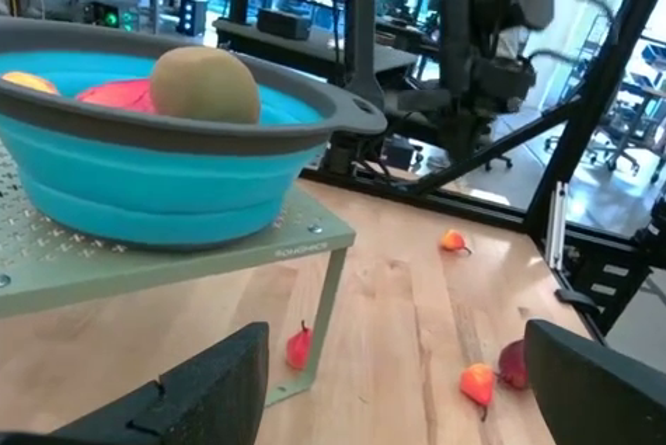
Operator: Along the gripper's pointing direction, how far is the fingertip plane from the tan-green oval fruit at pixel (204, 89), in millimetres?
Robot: around 132 mm
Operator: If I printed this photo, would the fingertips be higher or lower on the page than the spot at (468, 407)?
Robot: higher
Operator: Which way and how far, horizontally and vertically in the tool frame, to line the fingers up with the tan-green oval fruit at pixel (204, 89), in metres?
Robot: 0.081 m to the left / 0.057 m up
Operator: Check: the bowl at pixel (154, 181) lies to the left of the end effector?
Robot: yes
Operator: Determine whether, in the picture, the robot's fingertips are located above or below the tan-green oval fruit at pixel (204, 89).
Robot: below
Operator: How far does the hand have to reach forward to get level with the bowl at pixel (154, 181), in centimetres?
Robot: around 9.4 cm
